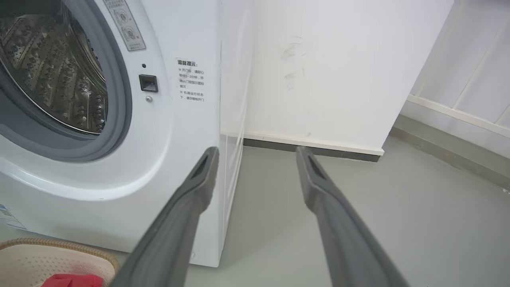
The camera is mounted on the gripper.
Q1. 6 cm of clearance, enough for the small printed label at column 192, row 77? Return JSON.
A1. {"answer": true}

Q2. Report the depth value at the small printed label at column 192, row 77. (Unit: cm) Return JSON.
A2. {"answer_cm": 23.3}

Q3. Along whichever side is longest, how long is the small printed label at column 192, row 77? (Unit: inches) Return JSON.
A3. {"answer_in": 1.8}

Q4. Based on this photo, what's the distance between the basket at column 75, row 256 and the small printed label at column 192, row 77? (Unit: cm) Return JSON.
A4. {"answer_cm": 46.0}

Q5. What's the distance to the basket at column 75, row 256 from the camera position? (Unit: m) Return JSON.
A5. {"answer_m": 0.384}

